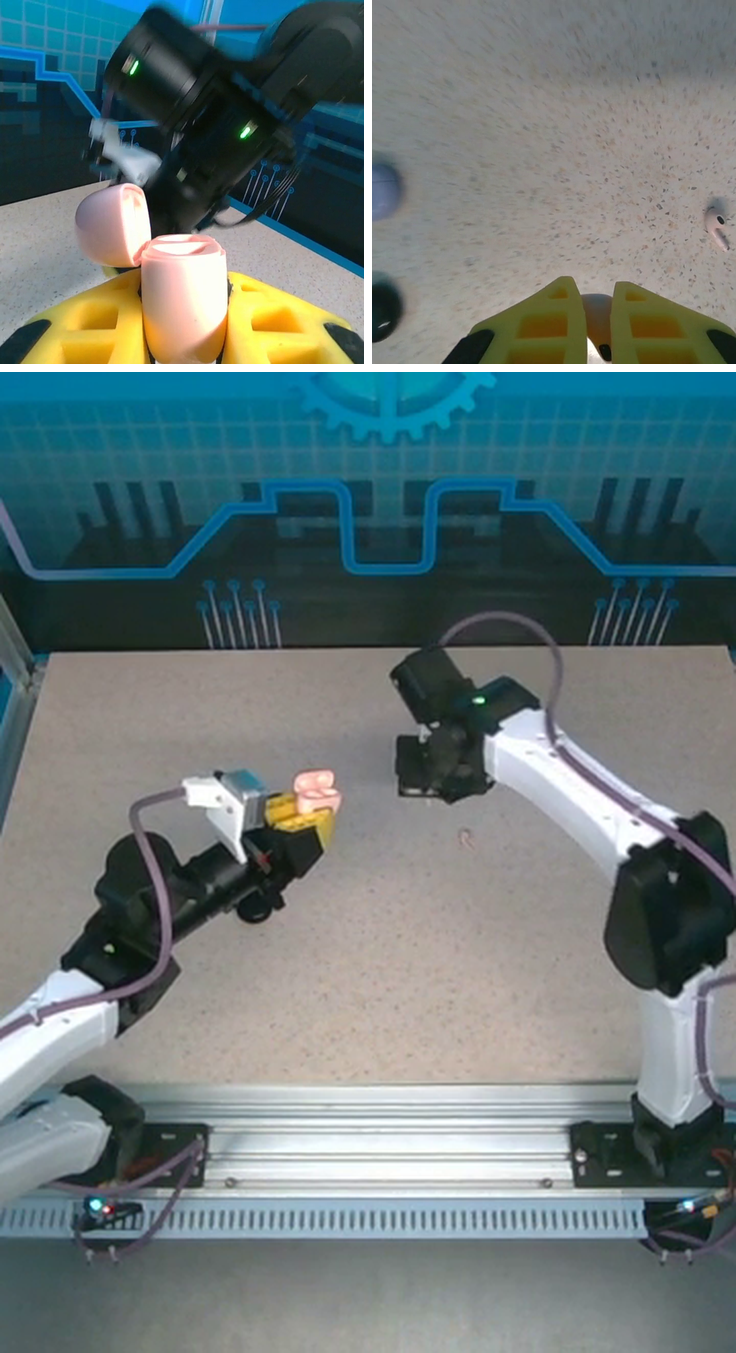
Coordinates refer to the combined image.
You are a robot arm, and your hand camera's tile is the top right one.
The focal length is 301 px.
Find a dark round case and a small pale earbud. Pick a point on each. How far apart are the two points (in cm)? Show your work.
Dark round case: pixel (374, 311), depth ≈ 25.3 cm
Small pale earbud: pixel (597, 315), depth ≈ 8.8 cm
Difference across the image ≈ 20.1 cm
Depth difference = 25.3 − 8.8 = 16.5 cm
Straight-line distance = √(difference across the image² + depth difference²) = √(20.1² + 16.5²) = 26.0 cm
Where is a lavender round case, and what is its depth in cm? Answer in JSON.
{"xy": [373, 192], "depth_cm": 24.6}
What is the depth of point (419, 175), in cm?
26.0
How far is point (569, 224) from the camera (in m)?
0.238
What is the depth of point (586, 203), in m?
0.235
